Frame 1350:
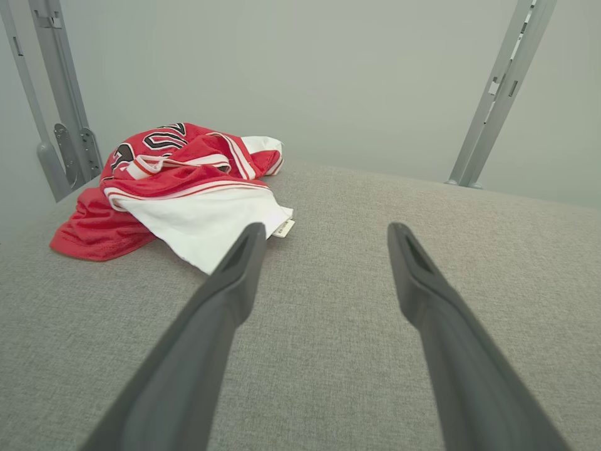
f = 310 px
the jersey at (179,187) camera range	297 mm.
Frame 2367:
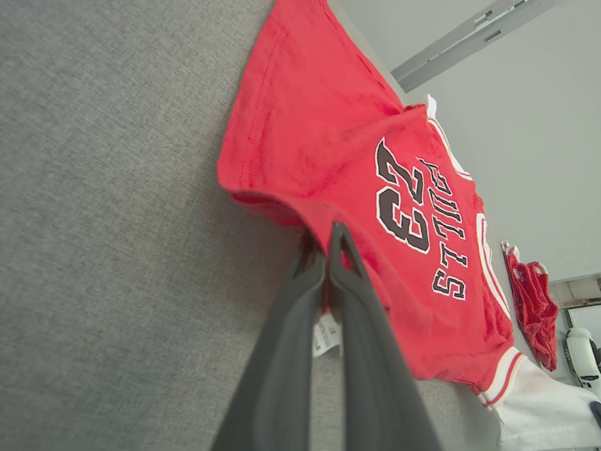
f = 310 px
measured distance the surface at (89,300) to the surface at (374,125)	233 mm.
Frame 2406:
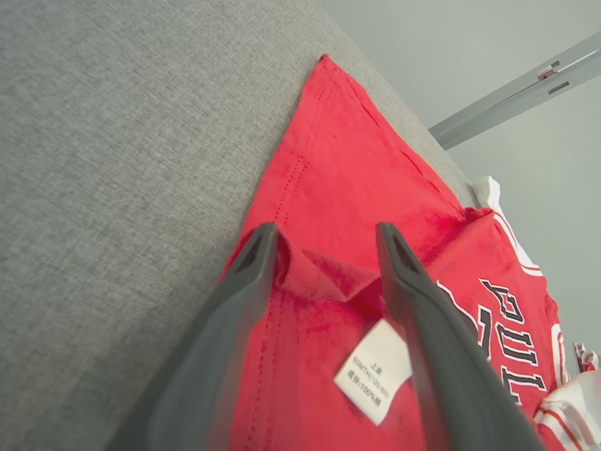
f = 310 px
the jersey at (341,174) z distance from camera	172 mm.
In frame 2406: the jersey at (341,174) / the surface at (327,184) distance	16 mm.
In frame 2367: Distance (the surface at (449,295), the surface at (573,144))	795 mm.
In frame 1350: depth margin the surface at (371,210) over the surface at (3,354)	161 mm.
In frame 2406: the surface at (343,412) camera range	114 mm.
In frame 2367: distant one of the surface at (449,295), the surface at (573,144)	The surface at (573,144).
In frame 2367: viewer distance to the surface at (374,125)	260 mm.
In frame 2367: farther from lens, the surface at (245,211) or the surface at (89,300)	The surface at (245,211).
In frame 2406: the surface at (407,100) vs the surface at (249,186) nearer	The surface at (249,186).
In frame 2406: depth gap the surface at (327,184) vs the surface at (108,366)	72 mm.
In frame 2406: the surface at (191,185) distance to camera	119 mm.
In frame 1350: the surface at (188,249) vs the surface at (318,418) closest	The surface at (318,418).
